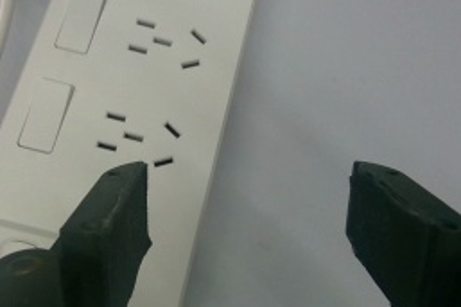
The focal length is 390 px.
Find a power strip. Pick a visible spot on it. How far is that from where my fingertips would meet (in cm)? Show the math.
Where the fingertips would meet: pixel (243, 189), depth ≈ 11.2 cm
Power strip: pixel (122, 96), depth ≈ 16.0 cm
Forward = object depth − fingertip depth = 16.0 − 11.2 = 4.8 cm
Right of the fingertips ≈ -4.6 cm
Down from the fingertips ≈ -3.5 cm
Total distance = √(forward² + right² + down²) = √(4.8² + (-4.6)² + (-3.5)²) = 7.5 cm
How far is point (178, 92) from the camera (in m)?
0.16
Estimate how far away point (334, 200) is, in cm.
18.4
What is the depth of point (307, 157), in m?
0.19
